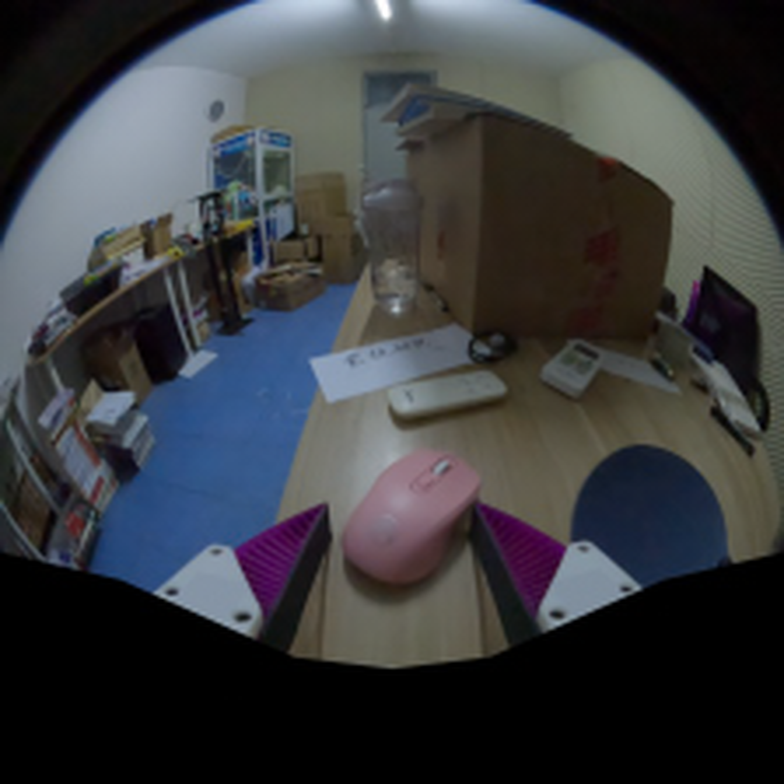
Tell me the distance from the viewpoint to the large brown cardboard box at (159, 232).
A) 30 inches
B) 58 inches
B)
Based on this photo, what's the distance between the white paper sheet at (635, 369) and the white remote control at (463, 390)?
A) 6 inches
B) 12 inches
B)
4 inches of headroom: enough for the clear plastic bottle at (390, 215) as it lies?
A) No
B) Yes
A)
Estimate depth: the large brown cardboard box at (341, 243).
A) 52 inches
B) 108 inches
B)
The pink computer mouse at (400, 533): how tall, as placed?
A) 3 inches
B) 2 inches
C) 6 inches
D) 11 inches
B)
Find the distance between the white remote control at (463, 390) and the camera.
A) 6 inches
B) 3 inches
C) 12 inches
C)
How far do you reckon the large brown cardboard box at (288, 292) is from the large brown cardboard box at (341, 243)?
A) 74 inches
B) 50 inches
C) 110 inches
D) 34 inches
D)
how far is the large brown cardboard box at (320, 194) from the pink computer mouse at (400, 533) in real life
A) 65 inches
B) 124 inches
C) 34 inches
B)
